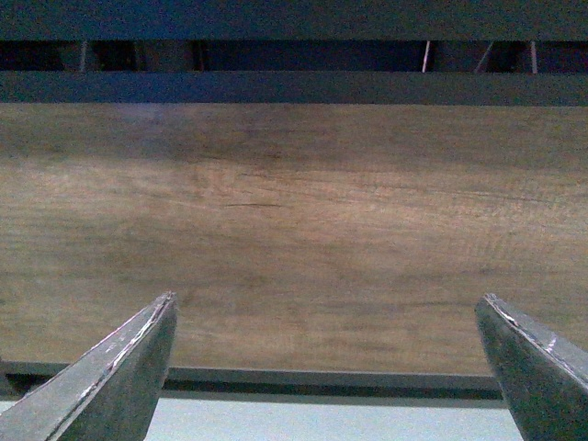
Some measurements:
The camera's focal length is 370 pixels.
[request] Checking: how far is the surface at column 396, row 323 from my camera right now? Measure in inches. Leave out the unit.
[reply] 19.1
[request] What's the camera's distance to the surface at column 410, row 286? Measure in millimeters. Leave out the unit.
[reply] 443
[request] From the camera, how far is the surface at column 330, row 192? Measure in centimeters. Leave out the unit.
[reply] 38.3
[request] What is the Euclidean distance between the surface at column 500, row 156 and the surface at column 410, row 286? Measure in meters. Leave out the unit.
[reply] 0.177
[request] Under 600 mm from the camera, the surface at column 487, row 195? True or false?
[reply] True
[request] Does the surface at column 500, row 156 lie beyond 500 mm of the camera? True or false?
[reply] False
